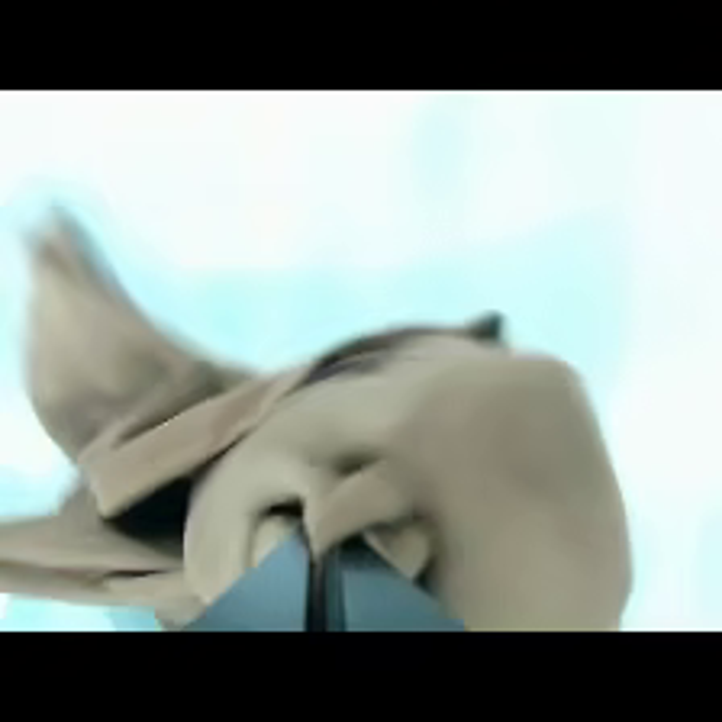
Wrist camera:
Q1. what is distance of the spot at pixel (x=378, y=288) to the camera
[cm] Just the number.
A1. 40.9

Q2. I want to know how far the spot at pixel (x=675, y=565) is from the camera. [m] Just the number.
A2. 0.333

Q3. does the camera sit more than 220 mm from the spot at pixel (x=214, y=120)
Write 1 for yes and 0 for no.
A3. 1

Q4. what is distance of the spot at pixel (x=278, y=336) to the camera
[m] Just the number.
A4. 0.461

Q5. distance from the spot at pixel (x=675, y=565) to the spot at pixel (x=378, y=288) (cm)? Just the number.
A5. 20.1

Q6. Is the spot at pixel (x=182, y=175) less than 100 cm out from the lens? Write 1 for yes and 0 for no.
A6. 1

